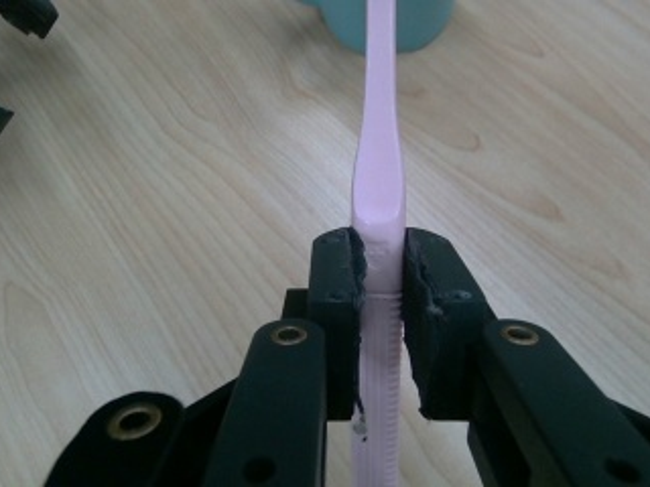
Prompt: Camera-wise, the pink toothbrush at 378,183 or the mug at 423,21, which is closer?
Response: It looks like the pink toothbrush is nearer.

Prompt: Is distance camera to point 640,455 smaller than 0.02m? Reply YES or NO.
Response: NO.

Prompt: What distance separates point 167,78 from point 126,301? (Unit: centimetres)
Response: Straight line: 12.9cm.

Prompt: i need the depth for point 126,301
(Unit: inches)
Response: The depth is 8.3in.

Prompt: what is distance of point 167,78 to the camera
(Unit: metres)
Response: About 0.254m.

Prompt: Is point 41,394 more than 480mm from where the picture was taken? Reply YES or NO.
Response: NO.

